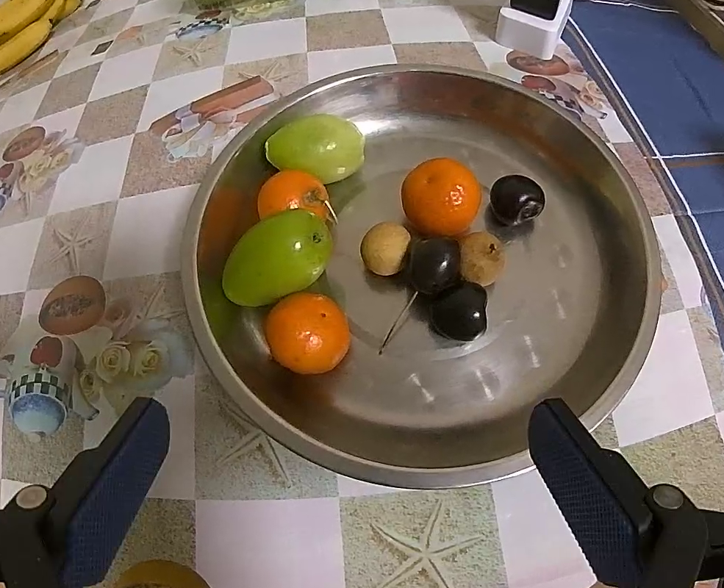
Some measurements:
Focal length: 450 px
the steel plate located at (628, 330) camera distance	0.18 metres.
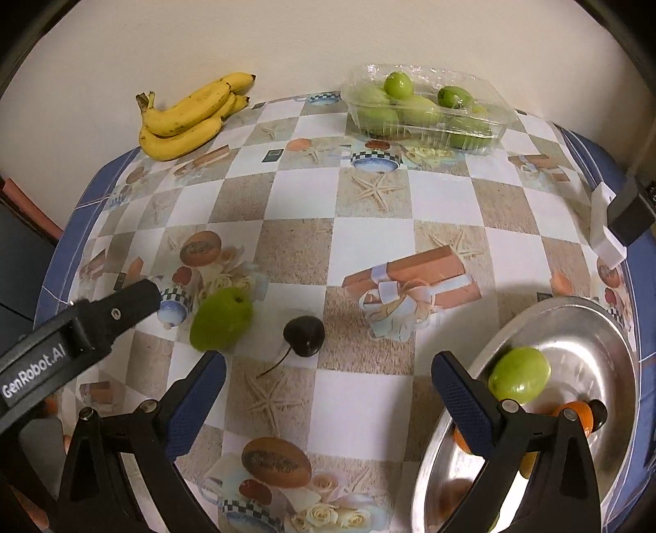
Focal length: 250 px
the cherry located at (304, 336) camera distance	0.16 metres.
